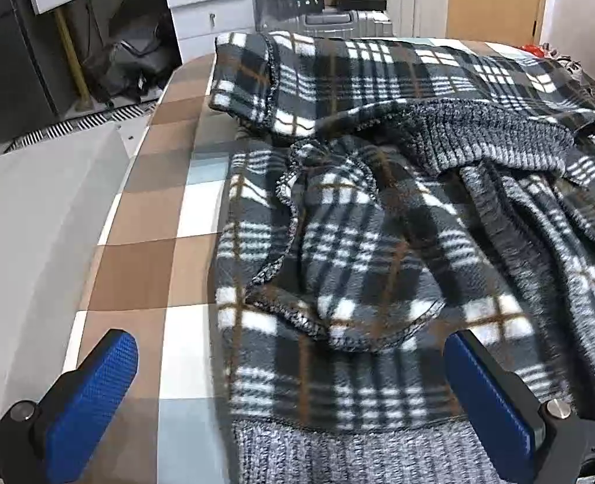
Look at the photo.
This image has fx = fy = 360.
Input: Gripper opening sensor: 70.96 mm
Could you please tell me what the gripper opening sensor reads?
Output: 70.96 mm
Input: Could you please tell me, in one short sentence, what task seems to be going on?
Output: The gripper seems to be handling or folding a piece of clothing.
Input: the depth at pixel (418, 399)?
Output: Roughly 168 millimetres.
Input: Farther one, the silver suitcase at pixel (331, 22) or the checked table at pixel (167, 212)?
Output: I'd go with the silver suitcase.
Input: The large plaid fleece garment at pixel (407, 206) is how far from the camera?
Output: About 239 millimetres.
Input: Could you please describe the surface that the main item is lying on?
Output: A surface with a brown, white and grey check pattern
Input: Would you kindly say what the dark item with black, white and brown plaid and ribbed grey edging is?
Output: A plaid fleece garment
